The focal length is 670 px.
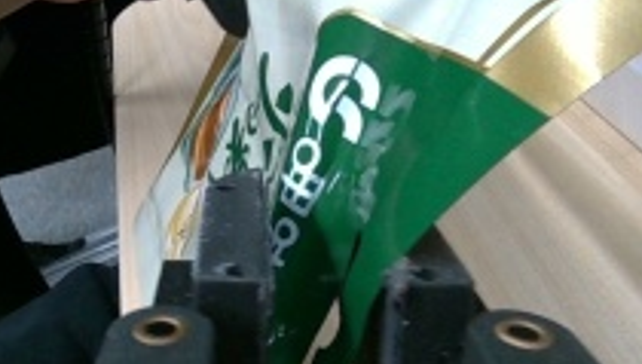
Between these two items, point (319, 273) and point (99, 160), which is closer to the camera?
point (319, 273)

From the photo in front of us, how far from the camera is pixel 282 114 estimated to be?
13.7cm

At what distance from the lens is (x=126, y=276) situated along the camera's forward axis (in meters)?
0.28

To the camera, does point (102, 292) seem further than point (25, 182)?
No

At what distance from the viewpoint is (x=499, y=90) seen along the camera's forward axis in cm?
7.6

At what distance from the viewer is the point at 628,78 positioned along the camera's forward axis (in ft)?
0.66

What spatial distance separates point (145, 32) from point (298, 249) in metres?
0.38

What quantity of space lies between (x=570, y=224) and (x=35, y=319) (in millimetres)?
285

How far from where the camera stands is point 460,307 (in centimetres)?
8.1

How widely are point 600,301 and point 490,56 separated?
14.7cm

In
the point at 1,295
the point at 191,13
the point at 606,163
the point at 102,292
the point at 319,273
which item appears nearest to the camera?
the point at 319,273

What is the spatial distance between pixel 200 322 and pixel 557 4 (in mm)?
51

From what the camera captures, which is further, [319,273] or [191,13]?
[191,13]

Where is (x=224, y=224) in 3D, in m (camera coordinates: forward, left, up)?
(0.090, 0.013, -0.006)

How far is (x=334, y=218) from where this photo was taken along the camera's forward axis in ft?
0.32

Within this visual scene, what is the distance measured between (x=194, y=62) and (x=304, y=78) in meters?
0.28

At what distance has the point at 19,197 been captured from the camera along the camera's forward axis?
154.3 cm

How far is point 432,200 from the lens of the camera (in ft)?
0.27

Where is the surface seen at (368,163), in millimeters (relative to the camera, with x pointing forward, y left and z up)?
(92, -6, 3)

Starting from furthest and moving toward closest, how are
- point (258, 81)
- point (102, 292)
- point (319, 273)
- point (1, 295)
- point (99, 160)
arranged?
point (99, 160)
point (1, 295)
point (102, 292)
point (258, 81)
point (319, 273)

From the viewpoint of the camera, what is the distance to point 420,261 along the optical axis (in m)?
0.09

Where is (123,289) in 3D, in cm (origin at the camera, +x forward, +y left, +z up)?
(27.4, 8.4, -4.5)

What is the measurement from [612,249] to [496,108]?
154mm
